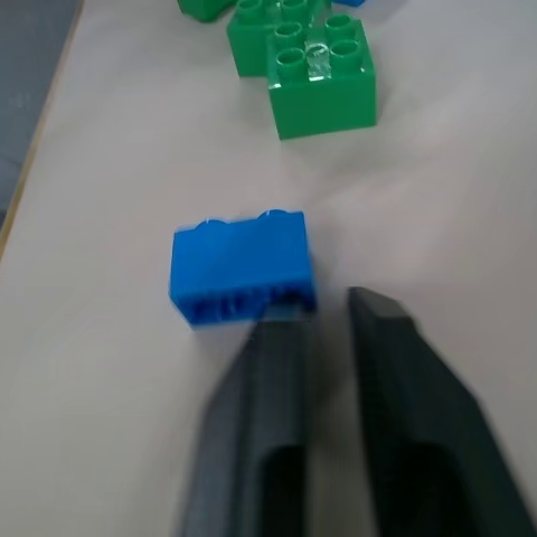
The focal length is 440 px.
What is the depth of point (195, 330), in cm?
10.9
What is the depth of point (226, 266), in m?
0.096
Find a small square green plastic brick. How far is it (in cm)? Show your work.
Location: (322, 73)
Opposite edges: (269, 83), (372, 67)
Size in the image = √((372 - 269)² + (83 - 67)²) = 104 px
Physical size ≈ 3.2 cm
Distance = focal length · physical size / size in the image = 440 · 3.2 / 104 = 13.5 cm
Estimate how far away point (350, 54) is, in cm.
13.1
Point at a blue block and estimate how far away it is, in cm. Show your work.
Location: (233, 267)
Opposite edges: (170, 279), (308, 257)
Size in the image = √((308 - 170)² + (279 - 257)²) = 140 px
Physical size ≈ 3.0 cm
Distance = focal length · physical size / size in the image = 440 · 3.0 / 140 = 9.4 cm
